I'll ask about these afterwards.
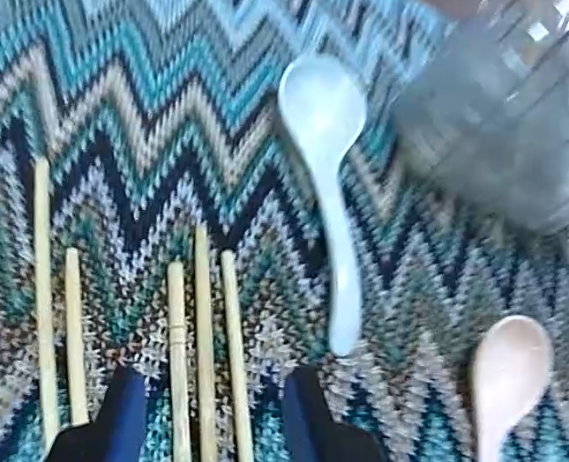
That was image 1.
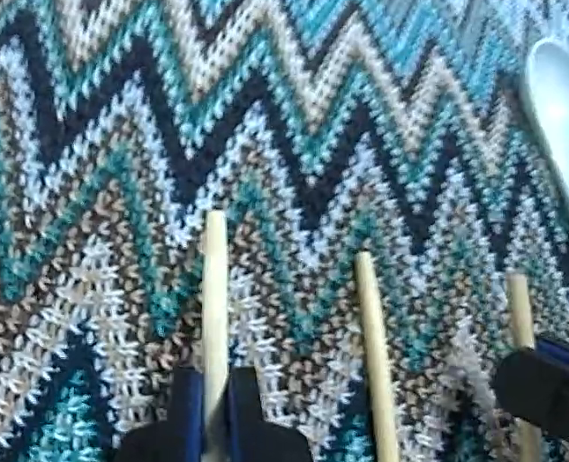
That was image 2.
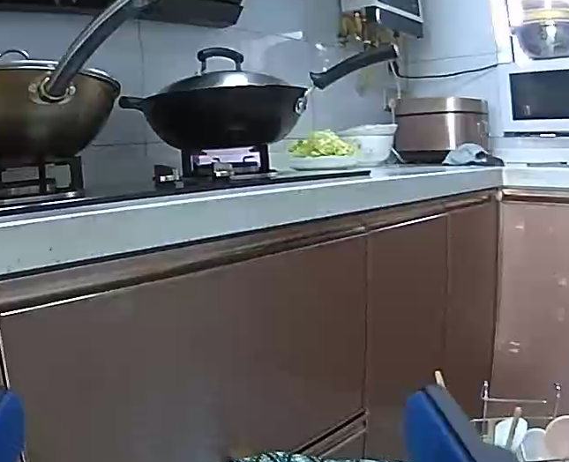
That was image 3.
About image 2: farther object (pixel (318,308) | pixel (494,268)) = pixel (494,268)
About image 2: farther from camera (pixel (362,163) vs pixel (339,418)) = pixel (362,163)
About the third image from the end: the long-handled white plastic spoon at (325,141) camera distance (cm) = 27
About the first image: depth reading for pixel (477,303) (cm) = 28
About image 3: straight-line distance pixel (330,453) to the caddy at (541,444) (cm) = 44
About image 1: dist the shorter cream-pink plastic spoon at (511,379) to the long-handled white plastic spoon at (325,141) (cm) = 15
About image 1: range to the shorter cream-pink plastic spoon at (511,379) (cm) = 24
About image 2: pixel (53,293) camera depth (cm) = 12
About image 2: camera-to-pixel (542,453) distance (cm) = 17
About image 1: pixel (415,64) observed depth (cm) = 36
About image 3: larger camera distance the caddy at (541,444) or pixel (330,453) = pixel (330,453)
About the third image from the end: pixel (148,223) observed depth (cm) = 22
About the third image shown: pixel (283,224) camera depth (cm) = 69
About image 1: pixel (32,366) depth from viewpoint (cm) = 17
